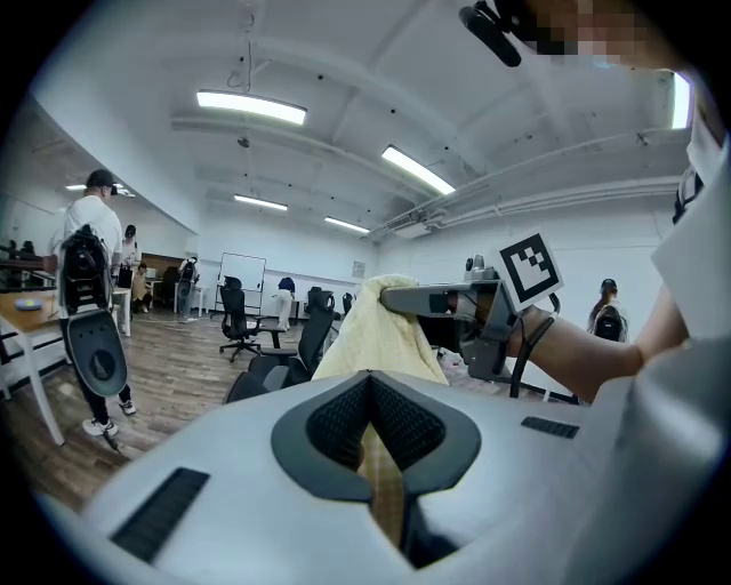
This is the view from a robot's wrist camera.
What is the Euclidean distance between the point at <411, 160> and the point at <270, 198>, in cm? 419 cm
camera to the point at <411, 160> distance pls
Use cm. Its depth is about 192 cm.
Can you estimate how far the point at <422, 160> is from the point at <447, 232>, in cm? They're about 191 cm apart.
